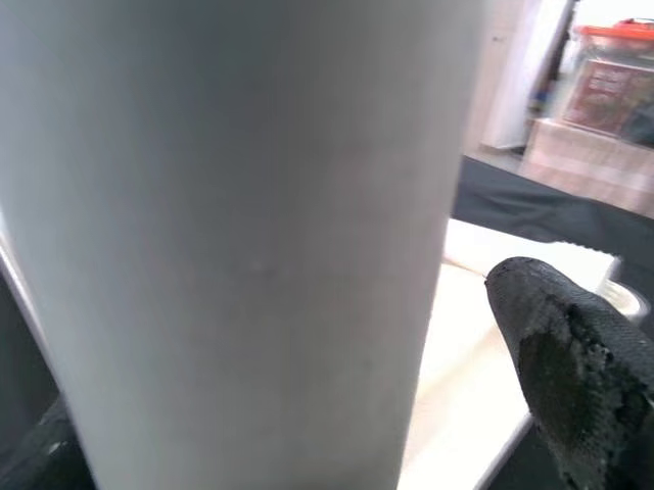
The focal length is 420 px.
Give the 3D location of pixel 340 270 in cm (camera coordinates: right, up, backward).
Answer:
(0.2, -0.4, -6.4)

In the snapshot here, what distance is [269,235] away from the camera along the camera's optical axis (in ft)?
0.21

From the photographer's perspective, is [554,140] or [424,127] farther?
[554,140]

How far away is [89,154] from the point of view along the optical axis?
60mm

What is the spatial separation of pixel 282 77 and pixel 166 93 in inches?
0.68

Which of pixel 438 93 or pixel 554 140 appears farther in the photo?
pixel 554 140

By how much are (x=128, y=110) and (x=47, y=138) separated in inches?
0.48

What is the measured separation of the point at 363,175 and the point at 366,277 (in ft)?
0.05

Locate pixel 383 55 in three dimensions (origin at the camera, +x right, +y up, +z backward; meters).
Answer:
(0.008, 0.027, -0.060)

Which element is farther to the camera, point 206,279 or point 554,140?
point 554,140

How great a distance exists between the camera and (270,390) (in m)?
0.07

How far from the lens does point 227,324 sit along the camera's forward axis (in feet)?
0.20

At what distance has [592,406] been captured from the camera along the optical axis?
0.06m

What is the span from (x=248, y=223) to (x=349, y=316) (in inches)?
0.85

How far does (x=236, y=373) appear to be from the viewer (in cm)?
6.5

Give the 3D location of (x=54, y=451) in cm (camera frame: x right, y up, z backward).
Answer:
(-4.5, -3.5, -6.9)

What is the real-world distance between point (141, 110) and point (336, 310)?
42 mm

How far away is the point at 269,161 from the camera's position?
0.06 m

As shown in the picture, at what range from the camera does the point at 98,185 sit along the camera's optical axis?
60 mm

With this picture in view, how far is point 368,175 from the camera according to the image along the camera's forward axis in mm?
60
